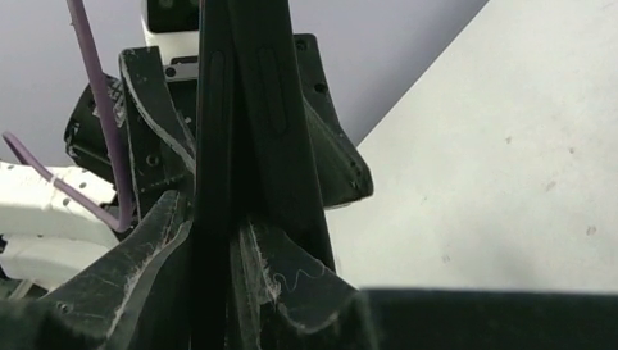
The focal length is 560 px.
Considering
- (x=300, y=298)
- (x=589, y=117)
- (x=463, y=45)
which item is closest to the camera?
(x=300, y=298)

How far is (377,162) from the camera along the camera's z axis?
704mm

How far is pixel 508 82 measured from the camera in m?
0.576

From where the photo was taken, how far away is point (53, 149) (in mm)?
756

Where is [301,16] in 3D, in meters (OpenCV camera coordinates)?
(-0.010, -0.206, 0.718)

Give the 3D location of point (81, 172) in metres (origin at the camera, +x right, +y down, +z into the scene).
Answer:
(-0.193, -0.001, 0.452)

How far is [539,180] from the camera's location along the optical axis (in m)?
0.471

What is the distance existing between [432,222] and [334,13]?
314 millimetres

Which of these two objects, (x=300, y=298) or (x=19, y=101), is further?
(x=19, y=101)

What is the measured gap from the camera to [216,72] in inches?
4.36

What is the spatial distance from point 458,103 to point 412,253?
0.183 metres

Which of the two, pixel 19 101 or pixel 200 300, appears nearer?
pixel 200 300

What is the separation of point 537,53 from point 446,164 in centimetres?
13.6

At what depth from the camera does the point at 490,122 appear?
1.851 ft

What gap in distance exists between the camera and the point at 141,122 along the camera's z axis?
0.927 ft

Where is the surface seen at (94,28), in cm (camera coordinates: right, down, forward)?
(-28.1, -19.1, 68.7)

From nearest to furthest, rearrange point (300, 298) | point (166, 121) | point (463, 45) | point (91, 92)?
point (300, 298) < point (166, 121) < point (91, 92) < point (463, 45)

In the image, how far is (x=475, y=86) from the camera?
62.0 centimetres

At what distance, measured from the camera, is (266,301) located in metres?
0.079

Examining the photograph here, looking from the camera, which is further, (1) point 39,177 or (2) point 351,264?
(2) point 351,264

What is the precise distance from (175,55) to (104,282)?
0.837 feet

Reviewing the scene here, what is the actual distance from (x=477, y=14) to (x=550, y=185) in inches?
12.48

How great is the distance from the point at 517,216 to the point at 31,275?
44.9 centimetres
